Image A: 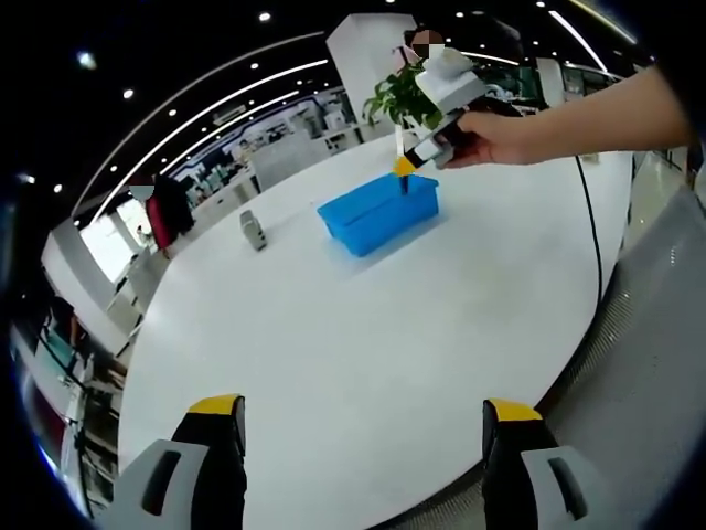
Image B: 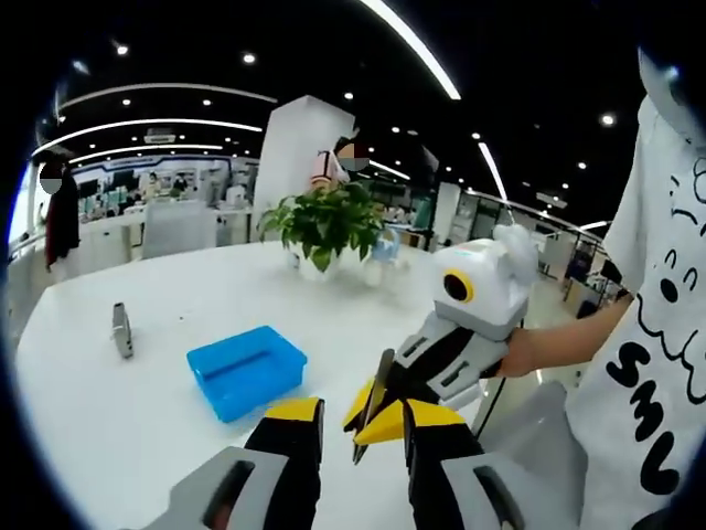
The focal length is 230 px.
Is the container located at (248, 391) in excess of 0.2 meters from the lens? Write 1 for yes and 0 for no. 1
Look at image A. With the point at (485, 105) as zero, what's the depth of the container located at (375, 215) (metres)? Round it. 0.12 meters
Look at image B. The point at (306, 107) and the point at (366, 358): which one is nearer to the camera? the point at (366, 358)
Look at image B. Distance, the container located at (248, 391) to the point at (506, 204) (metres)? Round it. 5.95 meters
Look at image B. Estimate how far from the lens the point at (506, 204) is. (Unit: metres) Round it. 4.58 meters
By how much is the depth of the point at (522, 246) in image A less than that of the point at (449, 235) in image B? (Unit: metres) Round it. 5.23 meters
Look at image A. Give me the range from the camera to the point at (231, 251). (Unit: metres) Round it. 0.54 meters
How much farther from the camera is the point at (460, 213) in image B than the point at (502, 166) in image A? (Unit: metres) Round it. 4.78 meters
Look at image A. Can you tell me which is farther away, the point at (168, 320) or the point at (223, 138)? the point at (223, 138)
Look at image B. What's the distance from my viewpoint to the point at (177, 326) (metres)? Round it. 0.39 meters
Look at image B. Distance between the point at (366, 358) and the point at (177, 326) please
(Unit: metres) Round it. 0.43 meters
